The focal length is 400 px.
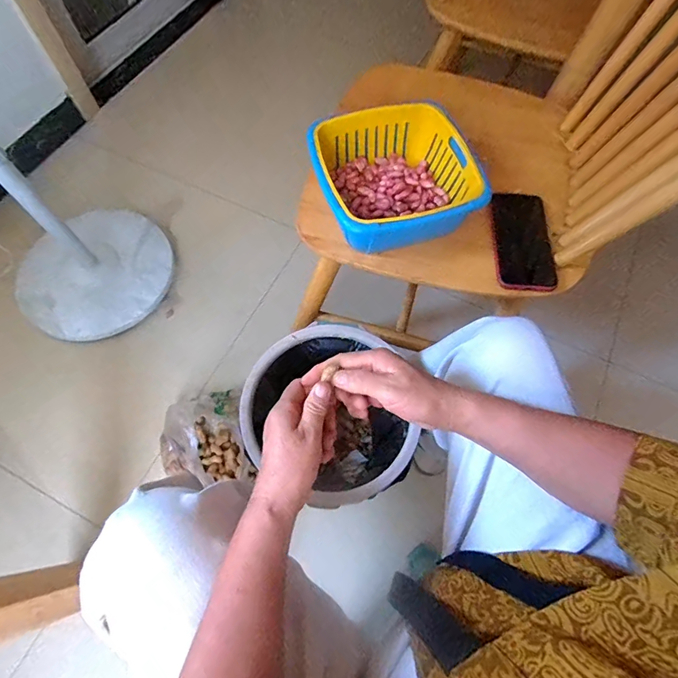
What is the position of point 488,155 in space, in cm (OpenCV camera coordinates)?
(23.9, -29.3, 64.2)

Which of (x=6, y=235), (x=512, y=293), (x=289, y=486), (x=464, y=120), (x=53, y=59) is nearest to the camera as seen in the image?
(x=289, y=486)

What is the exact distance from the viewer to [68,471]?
32.82 inches

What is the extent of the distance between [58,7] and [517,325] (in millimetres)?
1645

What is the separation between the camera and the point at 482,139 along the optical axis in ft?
2.17

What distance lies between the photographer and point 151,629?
1.048ft

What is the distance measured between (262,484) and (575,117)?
71.5cm

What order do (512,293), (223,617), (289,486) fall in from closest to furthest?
1. (223,617)
2. (289,486)
3. (512,293)

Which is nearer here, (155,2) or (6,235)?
(6,235)

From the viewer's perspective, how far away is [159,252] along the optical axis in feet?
3.23

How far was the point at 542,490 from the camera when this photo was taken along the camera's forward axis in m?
0.38

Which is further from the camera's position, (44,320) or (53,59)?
(53,59)

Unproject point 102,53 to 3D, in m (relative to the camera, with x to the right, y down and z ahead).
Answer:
(-0.807, -0.975, 1.373)

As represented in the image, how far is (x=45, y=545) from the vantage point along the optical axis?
731 millimetres

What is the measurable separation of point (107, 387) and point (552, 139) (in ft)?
3.26

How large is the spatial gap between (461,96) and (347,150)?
0.27m

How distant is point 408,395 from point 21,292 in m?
1.02

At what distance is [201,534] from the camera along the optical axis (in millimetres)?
341

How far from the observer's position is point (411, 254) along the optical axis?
1.810 ft

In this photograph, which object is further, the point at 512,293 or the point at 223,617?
the point at 512,293

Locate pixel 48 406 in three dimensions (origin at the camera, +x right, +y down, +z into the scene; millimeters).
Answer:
(-645, 149, 894)

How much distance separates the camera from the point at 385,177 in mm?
559

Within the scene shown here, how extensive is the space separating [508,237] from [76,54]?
1.56m
